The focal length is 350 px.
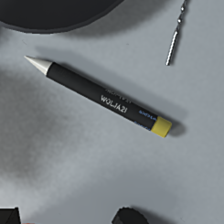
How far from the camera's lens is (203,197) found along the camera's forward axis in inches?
11.06

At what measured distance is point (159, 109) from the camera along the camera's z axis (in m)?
0.27

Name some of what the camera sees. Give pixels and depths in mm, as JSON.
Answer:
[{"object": "marker", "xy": [102, 96], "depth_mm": 263}]

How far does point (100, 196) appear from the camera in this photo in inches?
11.79

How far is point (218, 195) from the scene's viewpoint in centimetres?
27.8
